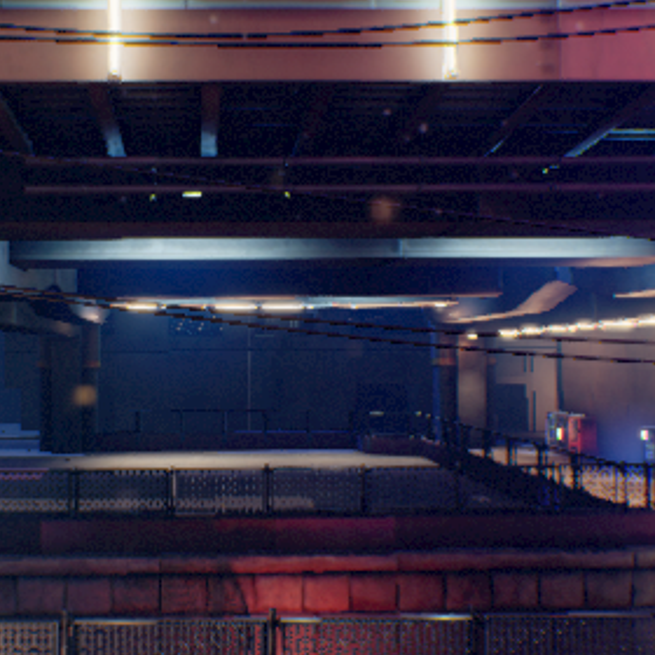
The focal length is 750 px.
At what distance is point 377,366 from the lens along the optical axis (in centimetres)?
5401

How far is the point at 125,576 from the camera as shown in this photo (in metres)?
18.5

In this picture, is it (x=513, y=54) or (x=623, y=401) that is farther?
(x=623, y=401)

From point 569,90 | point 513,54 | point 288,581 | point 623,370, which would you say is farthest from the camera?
point 623,370

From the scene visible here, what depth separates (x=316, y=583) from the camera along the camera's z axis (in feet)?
63.4

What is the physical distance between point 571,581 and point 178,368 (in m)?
35.2

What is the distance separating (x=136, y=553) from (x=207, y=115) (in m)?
11.6

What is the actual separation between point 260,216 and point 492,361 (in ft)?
101

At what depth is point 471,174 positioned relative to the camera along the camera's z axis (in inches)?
602

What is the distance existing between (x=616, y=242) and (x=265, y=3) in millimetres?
13746

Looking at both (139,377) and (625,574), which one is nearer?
(625,574)

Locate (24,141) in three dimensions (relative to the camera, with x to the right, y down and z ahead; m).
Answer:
(-5.52, -3.39, 12.84)

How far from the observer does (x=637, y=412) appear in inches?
1391

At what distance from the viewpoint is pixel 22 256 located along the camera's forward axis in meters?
18.8

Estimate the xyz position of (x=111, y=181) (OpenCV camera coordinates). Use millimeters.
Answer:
(-4251, -2864, 14037)

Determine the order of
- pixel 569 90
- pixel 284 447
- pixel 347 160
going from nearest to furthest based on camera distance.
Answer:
pixel 569 90, pixel 347 160, pixel 284 447

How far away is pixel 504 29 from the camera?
11.8 m

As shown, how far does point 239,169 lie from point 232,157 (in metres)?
0.40

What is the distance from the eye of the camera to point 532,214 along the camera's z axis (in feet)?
50.7

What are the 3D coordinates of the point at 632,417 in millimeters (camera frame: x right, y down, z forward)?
(13123, 3915, 35711)

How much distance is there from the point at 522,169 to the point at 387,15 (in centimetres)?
515

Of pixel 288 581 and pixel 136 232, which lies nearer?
pixel 136 232

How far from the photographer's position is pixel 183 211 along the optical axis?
14.3 m
